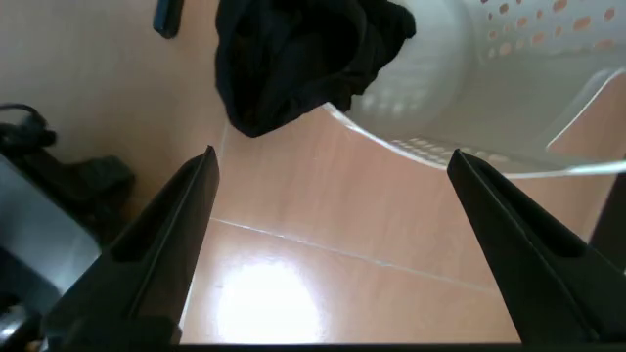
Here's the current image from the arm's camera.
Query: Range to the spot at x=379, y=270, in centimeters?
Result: approx. 70.5 cm
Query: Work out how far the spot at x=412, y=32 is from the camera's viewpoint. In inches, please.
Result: approx. 23.6 in
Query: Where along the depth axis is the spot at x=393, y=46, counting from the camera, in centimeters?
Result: approx. 59.5 cm
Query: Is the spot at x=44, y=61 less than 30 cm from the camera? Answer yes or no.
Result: no
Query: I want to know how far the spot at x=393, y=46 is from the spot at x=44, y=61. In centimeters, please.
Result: approx. 71.2 cm
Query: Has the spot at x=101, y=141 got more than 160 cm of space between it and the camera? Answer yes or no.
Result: no
